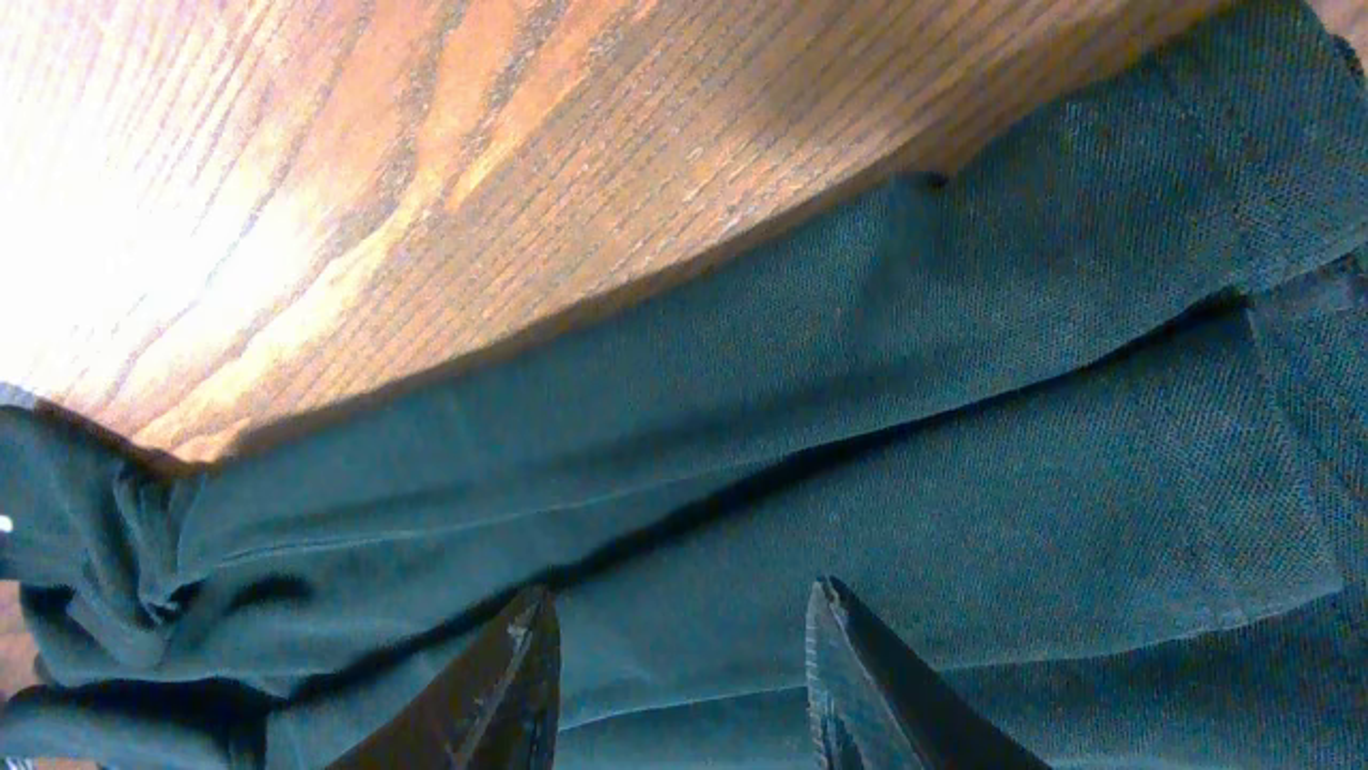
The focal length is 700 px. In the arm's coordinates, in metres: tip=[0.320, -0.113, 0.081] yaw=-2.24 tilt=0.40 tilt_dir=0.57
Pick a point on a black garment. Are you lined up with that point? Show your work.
Black garment: at (999, 403)
Going straight down, the gripper lands at: (814, 420)
Offset right in the picture ≈ 0.042 m
Offset up in the picture ≈ 0.009 m
Picture right, in the arm's axes = (cos(yaw), sin(yaw)) = (cos(-2.24), sin(-2.24)) = (-0.620, -0.784)
Picture up, in the arm's axes = (-sin(yaw), cos(yaw)) = (0.784, -0.620)
Move = offset right × picture right + offset up × picture up = 0.042 × (-0.620, -0.784) + 0.009 × (0.784, -0.620) = (-0.019, -0.039) m
Target = tip + move = (0.320, -0.113) + (-0.019, -0.039) = (0.301, -0.152) m
Length of the move = √((-0.019)² + (-0.039)²) = 0.043 m
Lined up (within 0.02 m)? 0.043 ≥ 0.02, so no
